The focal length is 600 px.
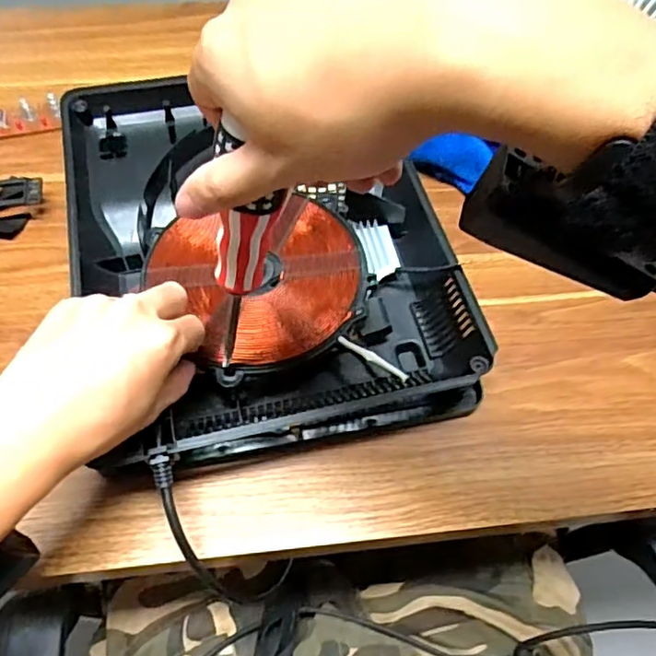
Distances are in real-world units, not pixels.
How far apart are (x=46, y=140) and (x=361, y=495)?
1.435 feet

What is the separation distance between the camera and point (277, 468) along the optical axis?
0.42 meters

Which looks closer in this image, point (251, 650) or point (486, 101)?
point (486, 101)

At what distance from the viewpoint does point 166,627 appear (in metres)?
0.51

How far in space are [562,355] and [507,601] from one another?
221 mm

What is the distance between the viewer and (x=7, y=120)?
0.57 metres

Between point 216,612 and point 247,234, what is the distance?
1.258 feet

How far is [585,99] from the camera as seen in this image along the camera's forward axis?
15.3 cm

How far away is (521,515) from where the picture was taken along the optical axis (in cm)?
40.8

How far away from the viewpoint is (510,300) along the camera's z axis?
0.50 m

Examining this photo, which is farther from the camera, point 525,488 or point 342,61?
point 525,488

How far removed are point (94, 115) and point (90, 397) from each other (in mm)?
329

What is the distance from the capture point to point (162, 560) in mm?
385

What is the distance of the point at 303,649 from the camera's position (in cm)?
49.4

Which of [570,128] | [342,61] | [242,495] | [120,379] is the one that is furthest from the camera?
[242,495]

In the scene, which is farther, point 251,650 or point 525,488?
point 251,650

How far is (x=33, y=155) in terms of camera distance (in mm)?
558

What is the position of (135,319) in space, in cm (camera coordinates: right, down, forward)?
(-10.0, -0.5, 31.3)

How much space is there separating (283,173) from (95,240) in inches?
12.08

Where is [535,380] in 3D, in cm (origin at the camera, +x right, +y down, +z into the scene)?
(15.9, 4.0, 46.0)

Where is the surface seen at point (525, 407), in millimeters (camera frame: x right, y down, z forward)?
(147, 59, 449)

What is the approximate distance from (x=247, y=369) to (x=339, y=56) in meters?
0.25

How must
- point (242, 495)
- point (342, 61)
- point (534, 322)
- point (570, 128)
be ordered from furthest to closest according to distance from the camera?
point (534, 322)
point (242, 495)
point (342, 61)
point (570, 128)
